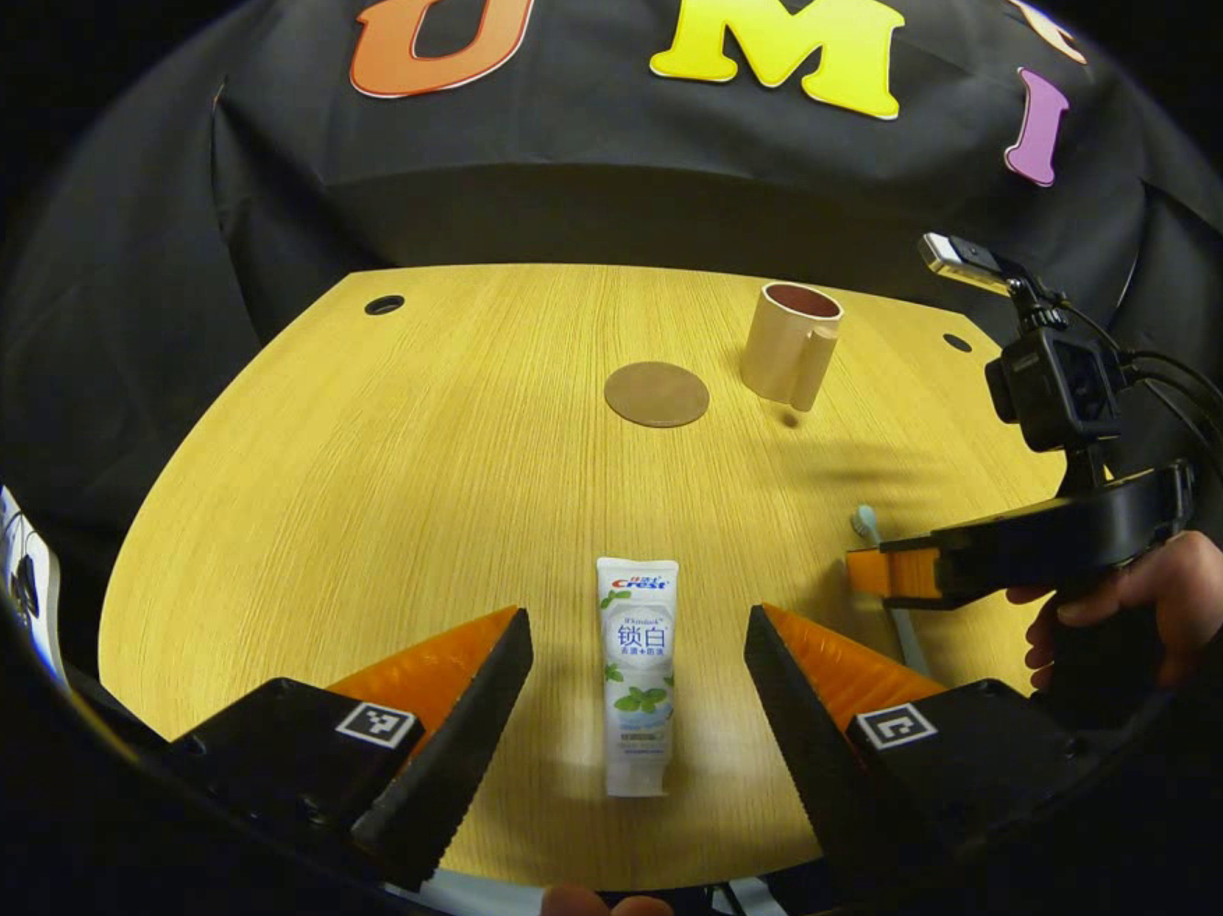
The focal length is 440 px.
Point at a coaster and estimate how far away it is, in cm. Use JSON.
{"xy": [656, 393], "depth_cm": 34.9}
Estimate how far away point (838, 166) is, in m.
0.44
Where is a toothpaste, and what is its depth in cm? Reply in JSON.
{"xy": [636, 586], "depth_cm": 20.9}
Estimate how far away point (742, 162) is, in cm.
44.9
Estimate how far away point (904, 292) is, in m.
0.59
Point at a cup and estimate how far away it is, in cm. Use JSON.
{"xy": [792, 338], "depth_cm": 31.9}
